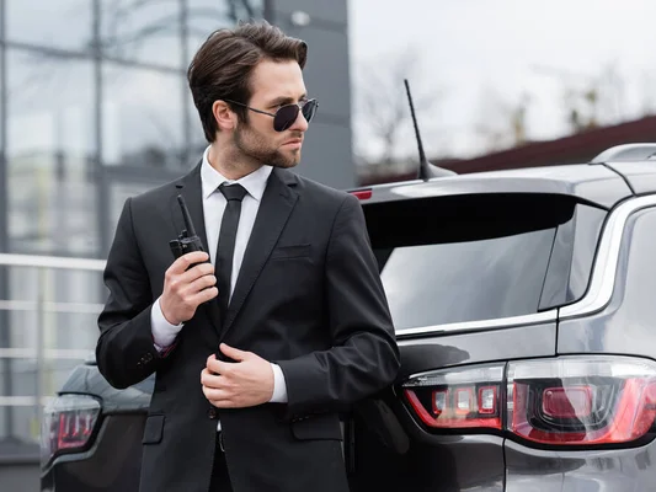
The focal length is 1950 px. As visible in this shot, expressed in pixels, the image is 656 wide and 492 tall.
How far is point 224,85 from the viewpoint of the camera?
171 inches

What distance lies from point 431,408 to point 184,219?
2.25 ft

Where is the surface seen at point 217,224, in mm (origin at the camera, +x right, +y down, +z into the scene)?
(-247, -48, 4344)

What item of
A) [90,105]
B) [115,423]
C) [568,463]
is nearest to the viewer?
[568,463]

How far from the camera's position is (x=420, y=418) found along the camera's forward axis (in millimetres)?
4326

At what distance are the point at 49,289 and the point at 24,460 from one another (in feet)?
18.2

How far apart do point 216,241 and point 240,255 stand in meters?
0.08

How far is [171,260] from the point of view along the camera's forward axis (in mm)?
4294

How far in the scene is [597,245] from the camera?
4.38 metres

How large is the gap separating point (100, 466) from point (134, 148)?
15032 millimetres

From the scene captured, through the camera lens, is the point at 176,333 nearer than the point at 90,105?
Yes

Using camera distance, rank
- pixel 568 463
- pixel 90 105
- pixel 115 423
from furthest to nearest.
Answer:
pixel 90 105, pixel 115 423, pixel 568 463

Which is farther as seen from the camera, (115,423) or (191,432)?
(115,423)

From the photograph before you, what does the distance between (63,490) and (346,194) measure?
145 cm

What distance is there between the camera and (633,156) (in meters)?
5.28

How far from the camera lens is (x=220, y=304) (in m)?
4.18

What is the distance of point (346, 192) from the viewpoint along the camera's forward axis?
486 cm

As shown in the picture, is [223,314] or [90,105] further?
[90,105]

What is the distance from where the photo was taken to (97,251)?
62.7 feet

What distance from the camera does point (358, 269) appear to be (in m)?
4.20

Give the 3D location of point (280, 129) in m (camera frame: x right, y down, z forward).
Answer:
(-0.11, -0.26, 4.27)

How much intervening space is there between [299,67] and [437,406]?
84 cm

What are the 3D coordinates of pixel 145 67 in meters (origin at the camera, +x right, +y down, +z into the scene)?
(-1.92, -1.89, 20.51)
